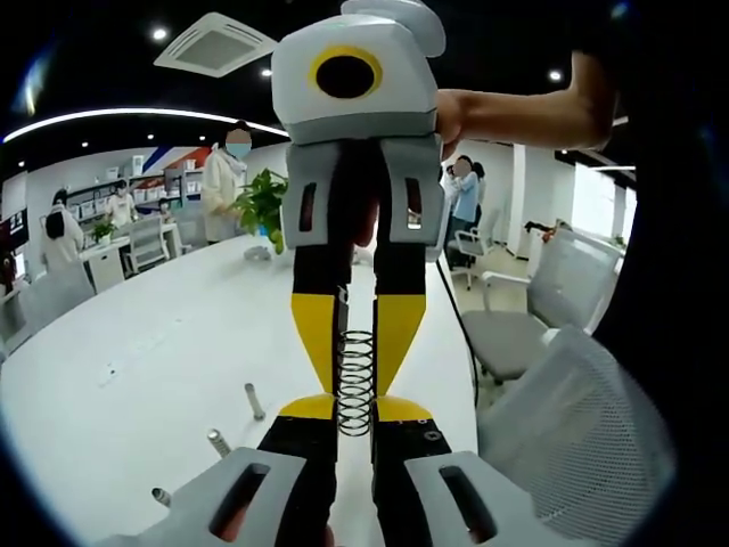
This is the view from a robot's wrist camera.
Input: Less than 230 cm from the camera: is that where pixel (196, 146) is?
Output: No.
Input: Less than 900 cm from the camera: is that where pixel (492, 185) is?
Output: Yes.
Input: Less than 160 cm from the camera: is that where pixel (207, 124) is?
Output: No.
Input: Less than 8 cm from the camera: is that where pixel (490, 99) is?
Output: No.
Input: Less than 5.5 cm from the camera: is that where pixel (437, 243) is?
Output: No.
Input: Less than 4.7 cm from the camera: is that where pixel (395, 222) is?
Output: No.
